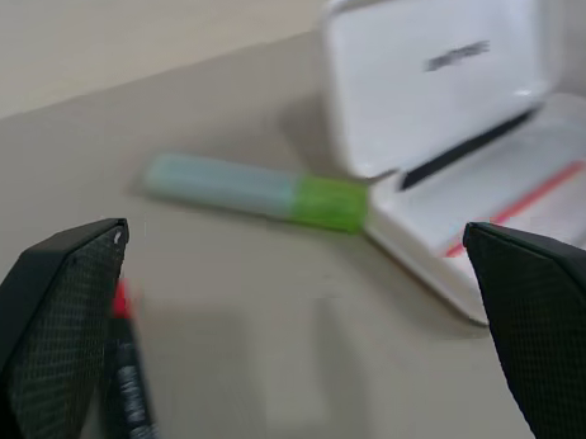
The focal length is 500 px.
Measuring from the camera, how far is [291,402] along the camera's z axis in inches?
6.95

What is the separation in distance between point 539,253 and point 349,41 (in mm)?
175

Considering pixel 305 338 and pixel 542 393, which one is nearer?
pixel 542 393

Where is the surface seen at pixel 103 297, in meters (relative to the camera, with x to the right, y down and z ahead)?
(-0.034, 0.014, 0.087)

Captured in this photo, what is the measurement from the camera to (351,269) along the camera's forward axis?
0.735 feet

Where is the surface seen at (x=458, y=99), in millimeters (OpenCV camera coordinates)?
(91, -67, 279)

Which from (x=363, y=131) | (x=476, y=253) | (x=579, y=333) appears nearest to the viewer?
(x=579, y=333)

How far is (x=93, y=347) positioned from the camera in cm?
8.1

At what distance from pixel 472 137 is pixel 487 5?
77mm

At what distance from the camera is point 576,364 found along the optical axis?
0.235 feet

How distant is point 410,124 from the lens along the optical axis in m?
0.260

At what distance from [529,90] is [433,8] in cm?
9.8

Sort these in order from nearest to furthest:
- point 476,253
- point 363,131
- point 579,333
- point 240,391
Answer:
point 579,333, point 476,253, point 240,391, point 363,131

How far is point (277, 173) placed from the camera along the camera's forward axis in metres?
0.248

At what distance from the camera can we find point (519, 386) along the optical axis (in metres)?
0.087

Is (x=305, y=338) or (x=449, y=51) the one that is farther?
(x=449, y=51)

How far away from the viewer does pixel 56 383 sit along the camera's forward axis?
68 mm

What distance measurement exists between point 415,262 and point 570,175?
118 millimetres

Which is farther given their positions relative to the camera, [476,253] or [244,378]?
[244,378]

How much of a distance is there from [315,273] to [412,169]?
0.266 feet

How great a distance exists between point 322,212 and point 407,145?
0.203ft

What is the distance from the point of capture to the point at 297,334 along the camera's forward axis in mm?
196

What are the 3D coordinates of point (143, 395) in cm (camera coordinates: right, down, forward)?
(-4.9, 5.7, 16.2)
